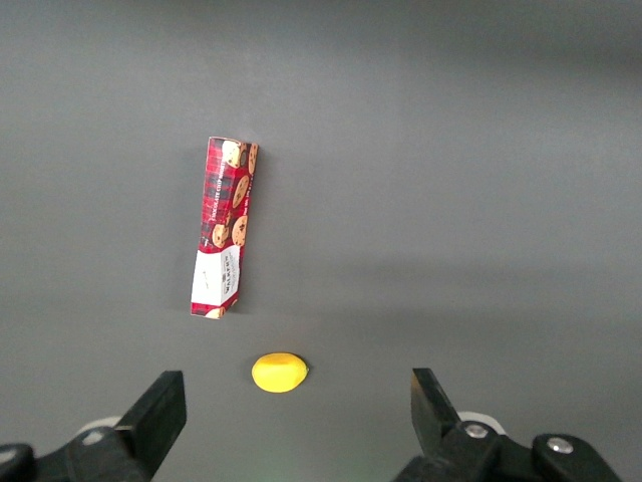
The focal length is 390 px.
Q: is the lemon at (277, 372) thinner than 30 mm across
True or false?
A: False
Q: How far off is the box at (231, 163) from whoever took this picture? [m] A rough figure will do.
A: 0.46 m
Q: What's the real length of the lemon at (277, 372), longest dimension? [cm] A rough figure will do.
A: 8 cm
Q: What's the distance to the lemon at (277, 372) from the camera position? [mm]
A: 565 mm
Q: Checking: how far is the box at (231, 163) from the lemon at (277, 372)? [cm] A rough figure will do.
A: 30 cm
